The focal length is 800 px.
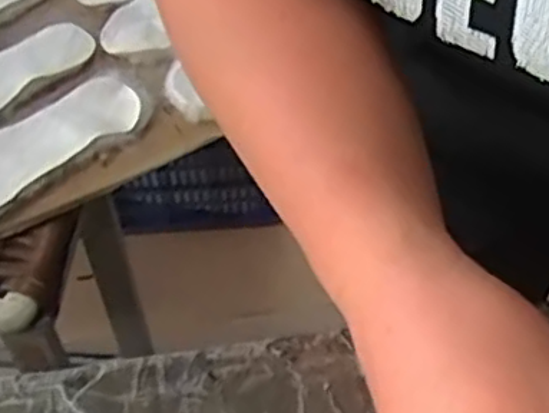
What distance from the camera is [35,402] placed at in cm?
31.5

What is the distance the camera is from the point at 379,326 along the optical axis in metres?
0.252

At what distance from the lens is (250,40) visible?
32.8 cm

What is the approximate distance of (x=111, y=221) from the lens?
2.776 ft

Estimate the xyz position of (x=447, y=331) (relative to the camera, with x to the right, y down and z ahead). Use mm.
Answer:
(51, 37, 237)

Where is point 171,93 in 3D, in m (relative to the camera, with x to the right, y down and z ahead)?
(-0.088, -0.094, 0.690)

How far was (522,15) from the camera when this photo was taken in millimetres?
273

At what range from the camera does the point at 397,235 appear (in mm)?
261

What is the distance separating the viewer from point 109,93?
2.245ft

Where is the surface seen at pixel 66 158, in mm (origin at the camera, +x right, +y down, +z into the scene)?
(-165, -37, 637)

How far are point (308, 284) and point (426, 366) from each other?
116.3 cm

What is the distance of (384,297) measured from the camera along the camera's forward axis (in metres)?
0.252

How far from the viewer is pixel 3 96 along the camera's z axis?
0.694 metres
